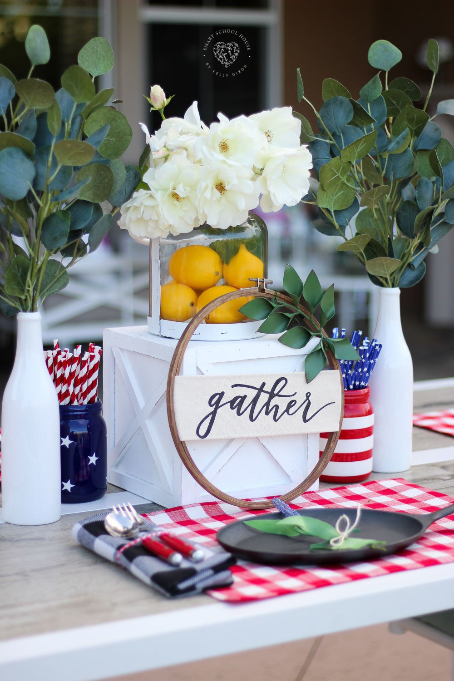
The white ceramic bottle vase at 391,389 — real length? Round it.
0.3 metres

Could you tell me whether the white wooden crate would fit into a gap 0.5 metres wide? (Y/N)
Y

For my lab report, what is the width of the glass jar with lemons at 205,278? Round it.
0.2 metres

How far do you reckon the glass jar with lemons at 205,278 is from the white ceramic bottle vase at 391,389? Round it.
0.4 metres

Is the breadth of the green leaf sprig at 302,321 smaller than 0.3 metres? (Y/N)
Y

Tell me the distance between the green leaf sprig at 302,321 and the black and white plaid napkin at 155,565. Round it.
0.5 metres

